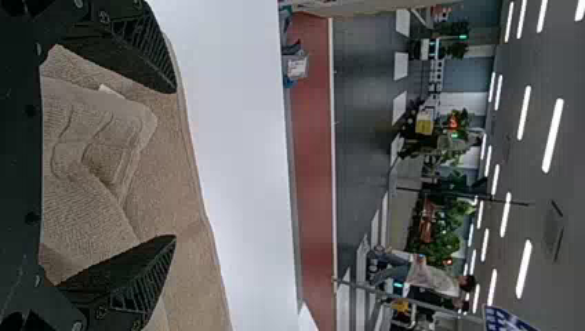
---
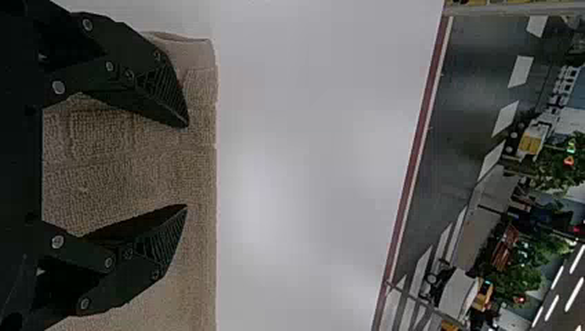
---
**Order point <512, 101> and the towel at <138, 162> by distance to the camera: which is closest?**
towel at <138, 162>

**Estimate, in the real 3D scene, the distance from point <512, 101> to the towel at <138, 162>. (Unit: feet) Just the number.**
24.4

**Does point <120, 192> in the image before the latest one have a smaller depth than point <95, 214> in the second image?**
No

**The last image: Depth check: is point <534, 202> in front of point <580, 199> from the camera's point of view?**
Yes

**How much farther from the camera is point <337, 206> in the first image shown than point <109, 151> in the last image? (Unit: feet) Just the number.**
10.8

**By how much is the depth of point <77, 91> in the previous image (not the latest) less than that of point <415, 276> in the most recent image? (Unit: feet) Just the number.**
13.6

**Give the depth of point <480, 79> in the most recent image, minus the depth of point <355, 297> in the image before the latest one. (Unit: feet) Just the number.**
-2.3

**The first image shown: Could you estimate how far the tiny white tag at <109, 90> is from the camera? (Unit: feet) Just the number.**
0.8

